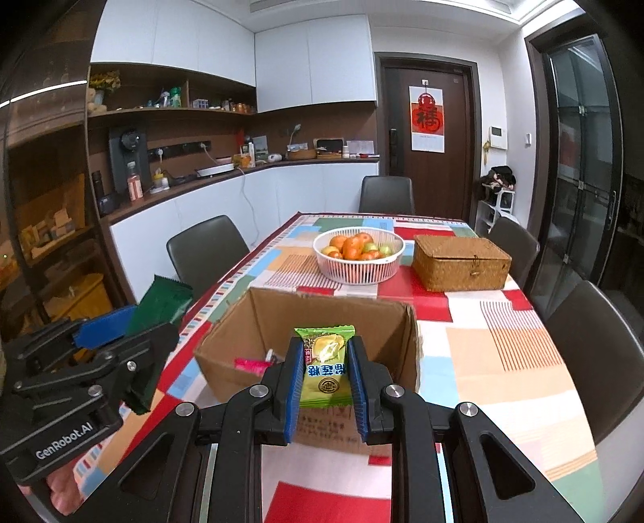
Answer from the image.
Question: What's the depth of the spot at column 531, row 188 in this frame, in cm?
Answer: 134.7 cm.

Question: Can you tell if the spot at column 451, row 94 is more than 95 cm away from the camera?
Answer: Yes.

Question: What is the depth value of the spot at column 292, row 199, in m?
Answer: 2.114 m.

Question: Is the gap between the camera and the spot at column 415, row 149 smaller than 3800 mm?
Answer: Yes.

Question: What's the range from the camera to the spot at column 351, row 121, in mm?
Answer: 1910 mm.

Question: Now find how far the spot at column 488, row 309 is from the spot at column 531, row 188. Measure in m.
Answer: 1.673 m.

